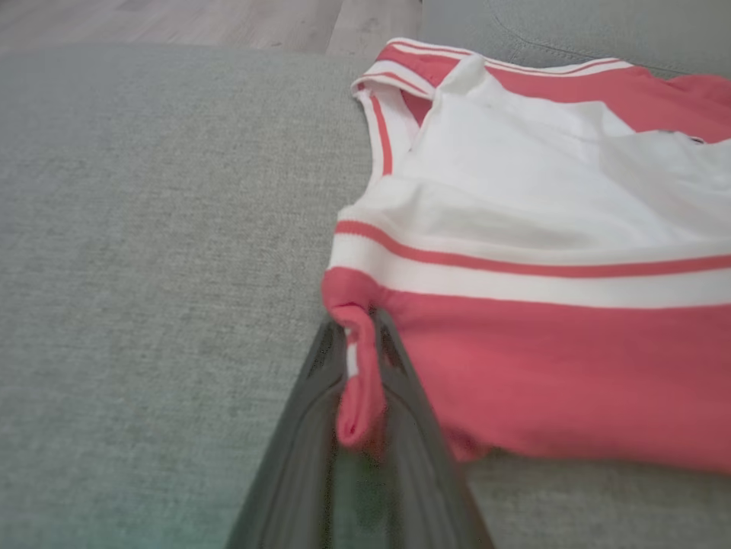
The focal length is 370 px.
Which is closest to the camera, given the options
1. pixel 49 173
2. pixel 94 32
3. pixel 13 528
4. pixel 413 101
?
pixel 13 528

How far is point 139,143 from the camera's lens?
14.9cm

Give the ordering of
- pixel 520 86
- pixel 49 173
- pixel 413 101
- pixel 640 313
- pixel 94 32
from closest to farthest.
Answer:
pixel 640 313
pixel 49 173
pixel 413 101
pixel 520 86
pixel 94 32

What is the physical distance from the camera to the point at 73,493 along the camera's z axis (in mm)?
71

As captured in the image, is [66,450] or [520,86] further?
[520,86]

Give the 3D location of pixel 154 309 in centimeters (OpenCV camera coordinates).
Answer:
(-5.8, 0.9, 9.9)

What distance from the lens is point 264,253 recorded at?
114 millimetres

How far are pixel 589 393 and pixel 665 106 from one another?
194 millimetres

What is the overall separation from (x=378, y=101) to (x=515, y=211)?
9.8 cm

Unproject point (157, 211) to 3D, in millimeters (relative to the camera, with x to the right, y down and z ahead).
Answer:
(-70, -21, 123)

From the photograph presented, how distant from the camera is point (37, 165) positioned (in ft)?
0.456

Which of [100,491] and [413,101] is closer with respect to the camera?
[100,491]

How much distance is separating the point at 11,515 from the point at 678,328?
0.525ft

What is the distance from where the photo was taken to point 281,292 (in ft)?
0.345

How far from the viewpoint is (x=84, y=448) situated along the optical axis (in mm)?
77

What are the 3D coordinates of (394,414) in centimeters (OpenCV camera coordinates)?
(0.6, 2.7, 7.0)

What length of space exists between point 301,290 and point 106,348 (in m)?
0.052

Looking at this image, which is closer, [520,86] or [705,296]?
[705,296]

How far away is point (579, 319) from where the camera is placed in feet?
0.317

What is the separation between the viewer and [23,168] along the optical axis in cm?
13.7

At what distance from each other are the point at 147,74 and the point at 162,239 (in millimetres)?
137

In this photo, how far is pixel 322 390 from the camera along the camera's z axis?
73 mm

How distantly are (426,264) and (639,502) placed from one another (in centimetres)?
7.3
